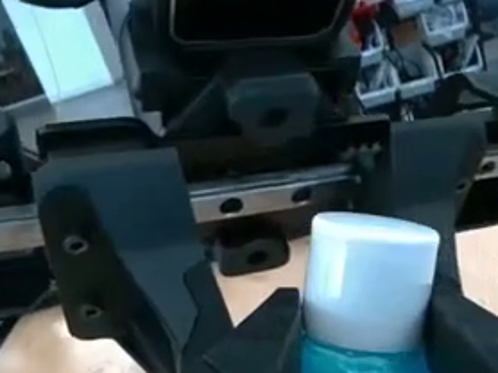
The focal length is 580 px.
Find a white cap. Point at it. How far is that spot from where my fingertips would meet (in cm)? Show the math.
Where the fingertips would meet: pixel (362, 310), depth ≈ 10.9 cm
White cap: pixel (371, 262), depth ≈ 9.2 cm
Ahead = object depth − fingertip depth = 9.2 − 10.9 = -1.7 cm
Right of the fingertips ≈ 0.0 cm
Down from the fingertips ≈ -1.0 cm
Distance = √(ahead² + right² + down²) = √((-1.7)² + 0.0² + (-1.0)²) = 2.0 cm
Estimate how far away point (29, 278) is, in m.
0.155
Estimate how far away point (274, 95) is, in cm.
13.9
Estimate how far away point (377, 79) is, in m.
2.250
